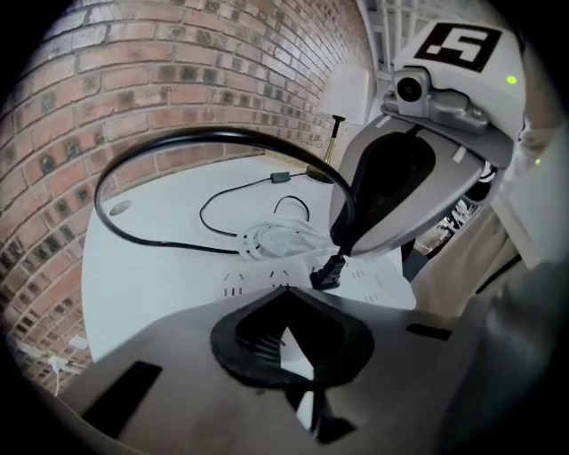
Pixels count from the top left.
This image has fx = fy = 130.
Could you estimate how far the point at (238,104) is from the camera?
In this image, the depth of the point at (238,104) is roughly 0.373 meters.
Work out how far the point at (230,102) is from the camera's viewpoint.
The range from the camera to the point at (230,102) is 0.347 meters.
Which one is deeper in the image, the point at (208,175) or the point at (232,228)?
Comparing the point at (232,228) with the point at (208,175), the object at greater depth is the point at (208,175).
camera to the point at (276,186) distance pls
Looking through the camera, the point at (276,186) is about 0.348 meters away.
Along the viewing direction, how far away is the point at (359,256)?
In this image, the depth of the point at (359,256) is roughly 0.076 meters.
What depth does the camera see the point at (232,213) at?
Looking through the camera, the point at (232,213) is about 0.232 meters away.
